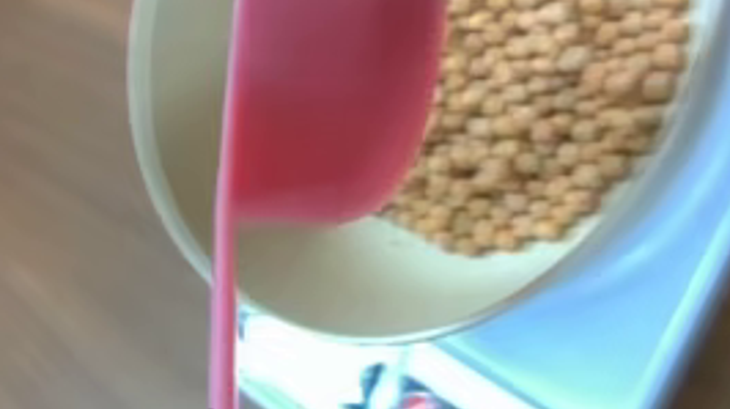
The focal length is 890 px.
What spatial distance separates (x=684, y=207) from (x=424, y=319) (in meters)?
0.07

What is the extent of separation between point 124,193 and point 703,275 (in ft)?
0.88

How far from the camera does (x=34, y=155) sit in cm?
46.9

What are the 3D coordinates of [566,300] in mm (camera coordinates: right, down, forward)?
(56, 28, 264)

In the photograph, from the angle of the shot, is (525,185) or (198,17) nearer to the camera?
(525,185)

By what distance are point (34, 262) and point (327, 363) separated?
0.22 m

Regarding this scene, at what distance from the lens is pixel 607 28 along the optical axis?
241 mm

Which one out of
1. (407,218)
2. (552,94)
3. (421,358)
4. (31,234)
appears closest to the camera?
(552,94)

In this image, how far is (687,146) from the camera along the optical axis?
233mm

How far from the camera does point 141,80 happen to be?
26.5cm

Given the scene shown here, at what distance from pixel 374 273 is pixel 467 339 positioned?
4.2 centimetres

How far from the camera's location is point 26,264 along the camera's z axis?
465 mm

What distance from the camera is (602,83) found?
23.9 cm

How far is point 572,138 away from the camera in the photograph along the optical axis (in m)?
0.25

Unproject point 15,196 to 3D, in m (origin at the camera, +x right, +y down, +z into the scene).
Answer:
(-0.195, -0.005, 0.476)

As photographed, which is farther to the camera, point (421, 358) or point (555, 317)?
point (421, 358)

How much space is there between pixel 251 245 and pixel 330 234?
0.03 m

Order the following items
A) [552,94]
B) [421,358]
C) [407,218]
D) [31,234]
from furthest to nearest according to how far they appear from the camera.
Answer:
[31,234]
[421,358]
[407,218]
[552,94]

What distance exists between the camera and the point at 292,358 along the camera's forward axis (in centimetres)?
33.0

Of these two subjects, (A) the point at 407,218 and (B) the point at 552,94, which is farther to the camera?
(A) the point at 407,218

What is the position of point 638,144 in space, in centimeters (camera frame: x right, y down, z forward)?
(6.8, -1.5, 23.6)

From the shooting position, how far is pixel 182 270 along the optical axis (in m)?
0.39

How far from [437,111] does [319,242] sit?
0.05 meters
